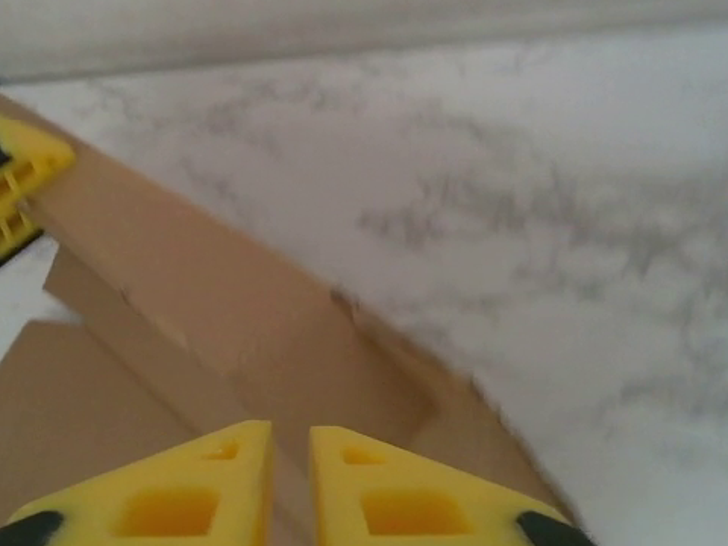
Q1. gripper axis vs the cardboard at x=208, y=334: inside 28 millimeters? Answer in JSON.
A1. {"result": false}

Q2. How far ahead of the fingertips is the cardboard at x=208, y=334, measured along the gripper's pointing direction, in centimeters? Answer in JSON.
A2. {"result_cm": 8.8}

